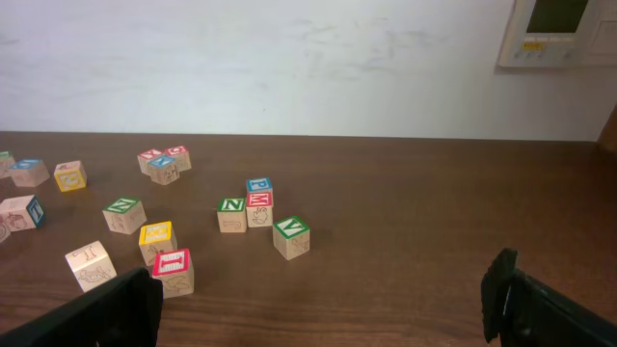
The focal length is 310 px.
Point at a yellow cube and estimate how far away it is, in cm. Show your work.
Location: (69, 173)
Endpoints: (67, 163), (73, 189)
Apparent size = √((73 − 67)² + (189 − 163)²) = 27 px
Actual size ≈ 3.9 cm
Distance from the camera = focal length × actual size ÷ apparent size = 310 × 3.9 ÷ 27 = 44.8 cm
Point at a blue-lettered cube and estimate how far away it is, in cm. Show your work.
Location: (164, 173)
Endpoints: (150, 176), (175, 165)
Apparent size = √((175 − 150)² + (176 − 165)²) = 27 px
Actual size ≈ 3.9 cm
Distance from the camera = focal length × actual size ÷ apparent size = 310 × 3.9 ÷ 27 = 44.8 cm
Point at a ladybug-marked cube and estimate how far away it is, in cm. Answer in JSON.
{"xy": [89, 260], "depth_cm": 29.0}
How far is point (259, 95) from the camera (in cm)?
59.0
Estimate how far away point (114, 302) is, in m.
0.073
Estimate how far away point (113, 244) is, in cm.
35.4
